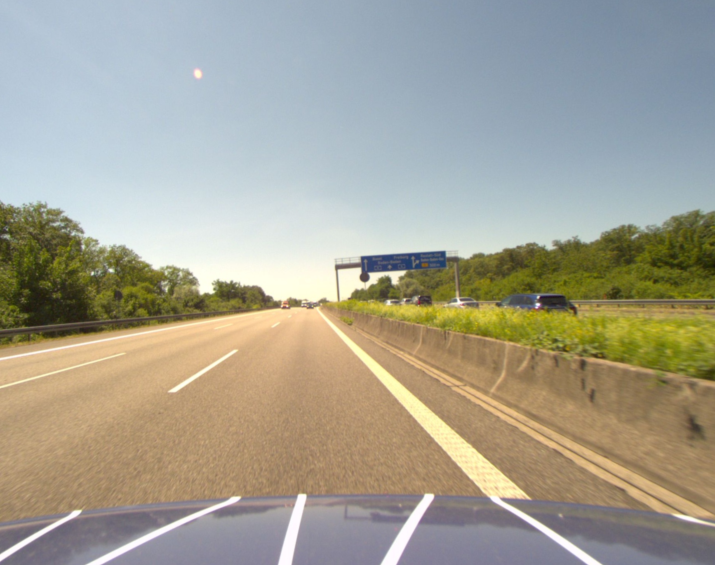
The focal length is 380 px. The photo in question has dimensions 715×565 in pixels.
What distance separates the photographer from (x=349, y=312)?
91.5 feet

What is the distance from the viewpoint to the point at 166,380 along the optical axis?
775cm

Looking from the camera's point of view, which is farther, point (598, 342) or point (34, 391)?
point (34, 391)

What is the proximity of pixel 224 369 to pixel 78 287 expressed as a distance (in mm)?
23120

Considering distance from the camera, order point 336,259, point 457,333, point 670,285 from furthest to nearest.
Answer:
point 336,259
point 670,285
point 457,333

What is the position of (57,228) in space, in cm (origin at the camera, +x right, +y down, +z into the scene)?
(-4914, -893, 5551)

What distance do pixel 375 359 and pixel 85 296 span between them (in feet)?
84.8

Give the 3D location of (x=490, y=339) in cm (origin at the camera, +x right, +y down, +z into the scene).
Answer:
(207, 93, 634)

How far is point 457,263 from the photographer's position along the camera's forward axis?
6307cm

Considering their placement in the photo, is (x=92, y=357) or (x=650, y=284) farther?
(x=650, y=284)

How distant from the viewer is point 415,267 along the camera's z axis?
62.1 m

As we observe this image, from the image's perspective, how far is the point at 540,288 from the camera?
161 feet

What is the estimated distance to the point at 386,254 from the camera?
61.9 m

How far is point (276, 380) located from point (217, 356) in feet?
14.6

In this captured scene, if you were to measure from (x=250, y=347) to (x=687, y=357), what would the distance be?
1206 cm

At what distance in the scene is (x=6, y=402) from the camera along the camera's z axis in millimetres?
5819

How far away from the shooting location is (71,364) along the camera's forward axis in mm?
9997

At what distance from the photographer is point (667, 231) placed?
42656 millimetres

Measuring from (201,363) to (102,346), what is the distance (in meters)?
7.75

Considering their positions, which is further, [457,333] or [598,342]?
[457,333]

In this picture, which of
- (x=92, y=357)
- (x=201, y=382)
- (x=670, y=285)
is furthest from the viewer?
(x=670, y=285)

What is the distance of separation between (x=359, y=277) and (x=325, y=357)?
17256 millimetres

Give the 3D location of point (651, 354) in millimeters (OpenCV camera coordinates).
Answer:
(2955, 759, 4301)
